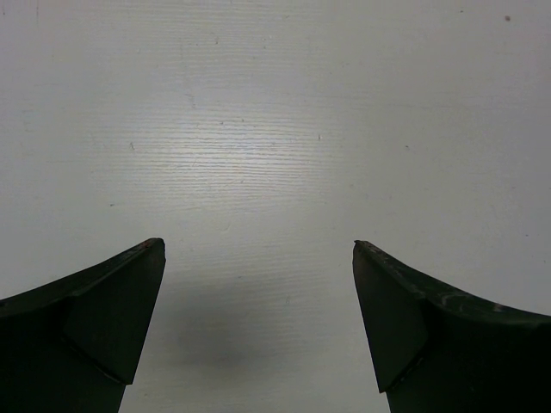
**Going by depth from the camera, is point (516, 70) the nearer one relative to point (246, 109)? Answer yes or no.**
no

**Which of point (547, 164) or point (312, 268) is the shorter distance from the camera?**
point (312, 268)

**Which is closest to the camera between point (71, 296) and point (489, 237)?**
point (71, 296)

**What depth would a depth sensor at the camera report for point (243, 353), in metres?**
roughly 0.296 meters

**Roughly how far is point (516, 70) from point (246, 109) in the actual scene, in metres?**
roughly 0.291 meters

